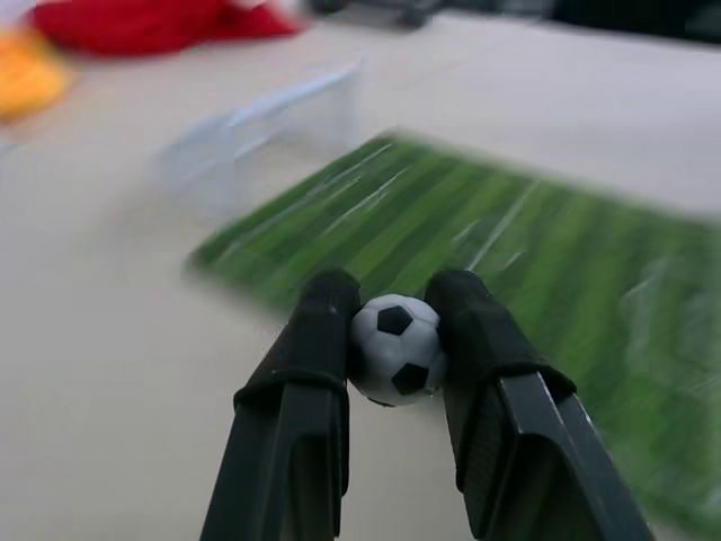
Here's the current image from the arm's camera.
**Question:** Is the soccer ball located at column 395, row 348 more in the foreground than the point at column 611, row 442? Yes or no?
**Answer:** Yes.

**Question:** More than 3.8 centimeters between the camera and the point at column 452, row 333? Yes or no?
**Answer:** Yes.

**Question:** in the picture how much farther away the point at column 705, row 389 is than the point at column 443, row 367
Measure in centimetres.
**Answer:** 8.9

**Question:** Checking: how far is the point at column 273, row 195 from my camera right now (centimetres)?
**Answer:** 28.7

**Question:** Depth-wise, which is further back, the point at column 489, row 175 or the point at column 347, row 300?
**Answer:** point at column 489, row 175

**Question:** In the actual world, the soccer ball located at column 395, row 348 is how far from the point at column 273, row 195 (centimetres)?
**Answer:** 22.7

